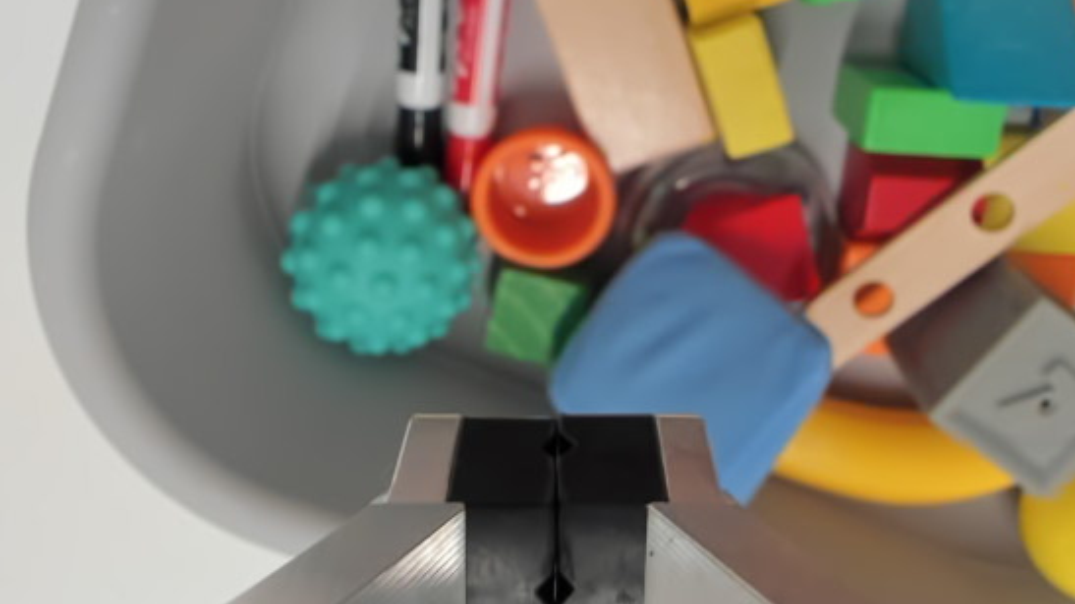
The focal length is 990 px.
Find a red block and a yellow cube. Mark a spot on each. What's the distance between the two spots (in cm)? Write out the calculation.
Red block: at (759, 233), depth ≈ 35.0 cm
Yellow cube: at (732, 52), depth ≈ 32.4 cm
Gap in the image plane ≈ 6.2 cm
Depth gap = 35.0 − 32.4 = 2.6 cm
Straight-line distance = √(gap in the image plane² + depth gap²) = √(6.2² + 2.6²) = 6.7 cm
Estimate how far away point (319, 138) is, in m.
0.38
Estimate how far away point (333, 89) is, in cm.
37.0
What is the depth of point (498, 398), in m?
0.38
